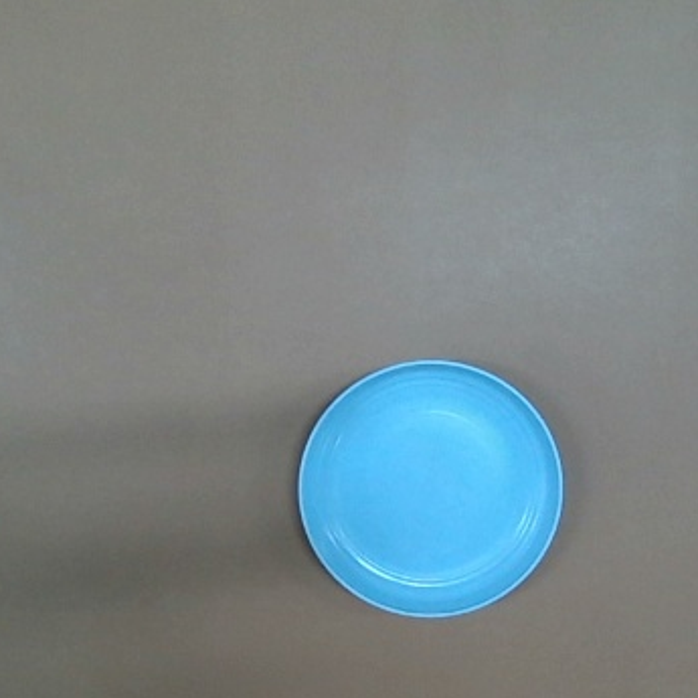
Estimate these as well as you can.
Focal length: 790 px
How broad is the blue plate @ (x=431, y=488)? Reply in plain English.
The blue plate @ (x=431, y=488) measures 19.8 cm across.
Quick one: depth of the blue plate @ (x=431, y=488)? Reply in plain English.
The range from the camera to the blue plate @ (x=431, y=488) is 60.3 cm.
